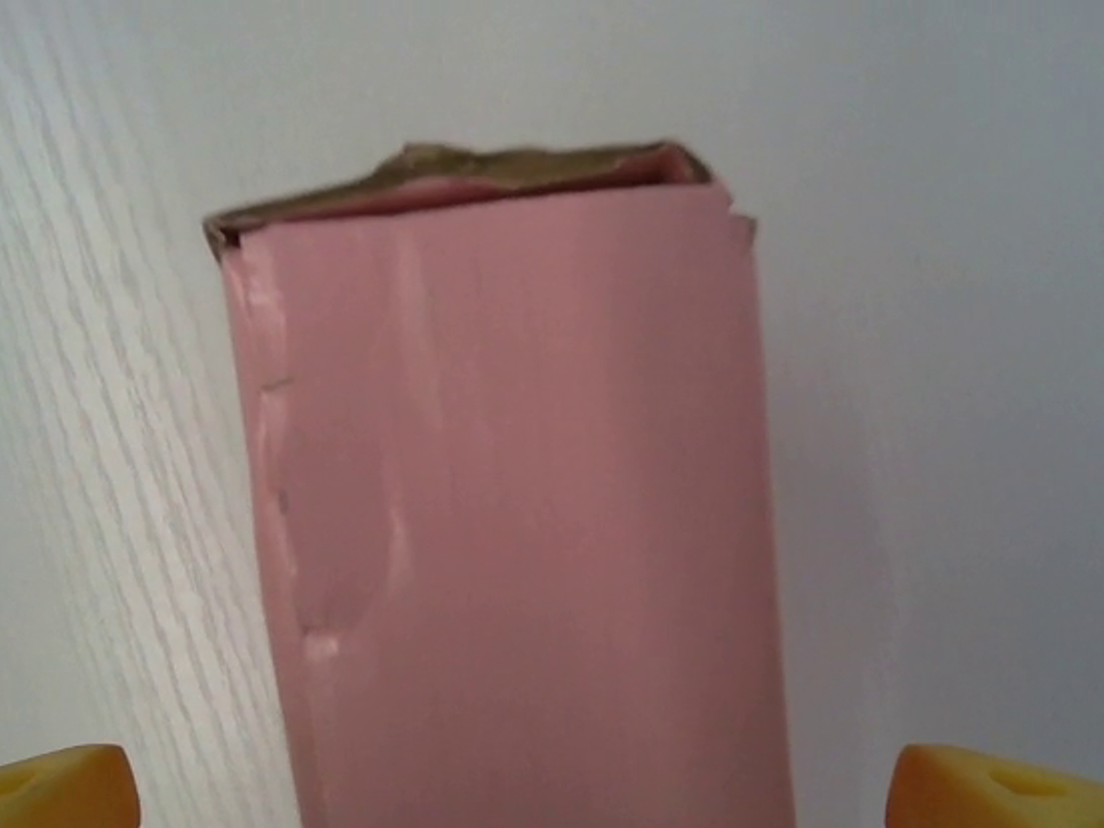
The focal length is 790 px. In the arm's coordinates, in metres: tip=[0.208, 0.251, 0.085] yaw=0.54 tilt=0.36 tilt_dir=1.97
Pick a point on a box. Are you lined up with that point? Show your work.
Box: pixel (509, 604)
Going straight down, the gripper lands at: (520, 778)
Gap right in the picture ≈ -0.003 m
Gap up in the picture ≈ 0.028 m
Picture right, in the arm's axes = (cos(yaw), sin(yaw)) = (cos(0.54), sin(0.54)) = (0.858, 0.514)
Picture up, in the arm's axes = (-sin(yaw), cos(yaw)) = (-0.514, 0.858)
Move = gap right × picture right + gap up × picture up = -0.003 × (0.858, 0.514) + 0.028 × (-0.514, 0.858) = (-0.017, 0.022) m
Target = tip + move = (0.208, 0.251) + (-0.017, 0.022) = (0.191, 0.273) m
Length of the move = √((-0.017)² + 0.022²) = 0.028 m
Lined up (within 0.02 m)? 0.028 ≥ 0.02, so no
